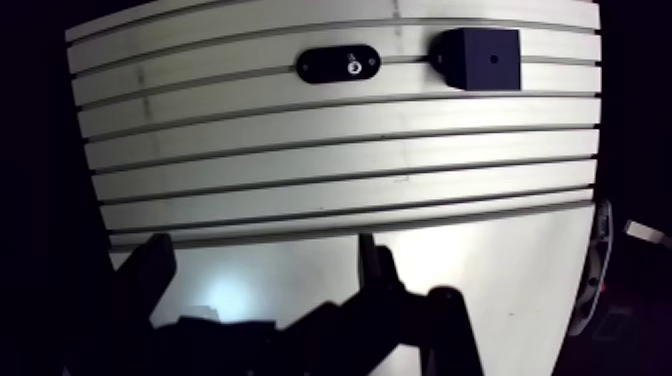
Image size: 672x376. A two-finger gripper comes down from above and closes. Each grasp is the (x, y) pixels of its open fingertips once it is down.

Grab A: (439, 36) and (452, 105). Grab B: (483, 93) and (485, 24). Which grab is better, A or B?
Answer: B

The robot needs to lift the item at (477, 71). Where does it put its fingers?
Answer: [[474, 23], [476, 94]]

